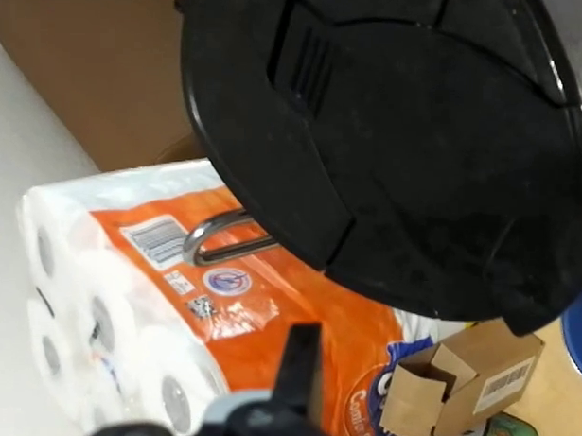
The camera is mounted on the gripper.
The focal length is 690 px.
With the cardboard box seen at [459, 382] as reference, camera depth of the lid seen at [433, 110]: closer.
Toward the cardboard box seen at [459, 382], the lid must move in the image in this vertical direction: down.
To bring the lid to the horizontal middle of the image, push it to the left.
